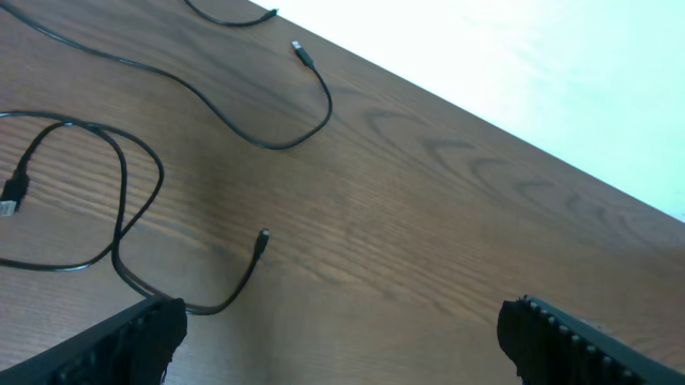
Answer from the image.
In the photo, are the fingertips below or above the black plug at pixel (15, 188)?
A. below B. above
A.
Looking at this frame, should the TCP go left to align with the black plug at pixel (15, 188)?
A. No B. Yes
B.
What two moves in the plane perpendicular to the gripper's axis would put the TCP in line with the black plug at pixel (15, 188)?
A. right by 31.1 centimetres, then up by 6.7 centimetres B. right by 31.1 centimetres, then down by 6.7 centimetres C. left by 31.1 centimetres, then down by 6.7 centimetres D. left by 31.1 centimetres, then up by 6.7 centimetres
C.
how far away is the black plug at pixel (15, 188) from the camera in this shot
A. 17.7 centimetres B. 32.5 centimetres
B.
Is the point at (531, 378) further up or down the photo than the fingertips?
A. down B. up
A.
